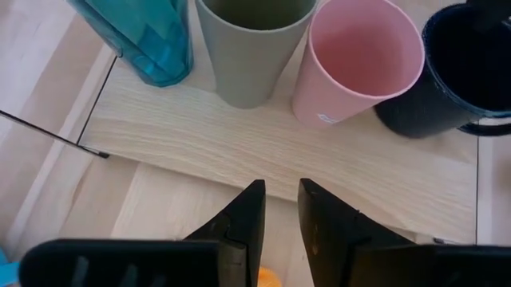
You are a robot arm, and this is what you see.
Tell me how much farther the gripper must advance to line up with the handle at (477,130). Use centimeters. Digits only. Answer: 14.3
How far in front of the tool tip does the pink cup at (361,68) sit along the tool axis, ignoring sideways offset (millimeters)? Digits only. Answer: 145
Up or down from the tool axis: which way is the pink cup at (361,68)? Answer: up
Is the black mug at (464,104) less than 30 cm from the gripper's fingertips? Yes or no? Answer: Yes
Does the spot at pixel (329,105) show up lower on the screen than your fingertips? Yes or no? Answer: No
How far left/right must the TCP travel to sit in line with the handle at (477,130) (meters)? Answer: 0.203 right
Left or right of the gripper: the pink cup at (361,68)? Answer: right
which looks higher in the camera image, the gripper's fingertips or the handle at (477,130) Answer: The handle at (477,130)
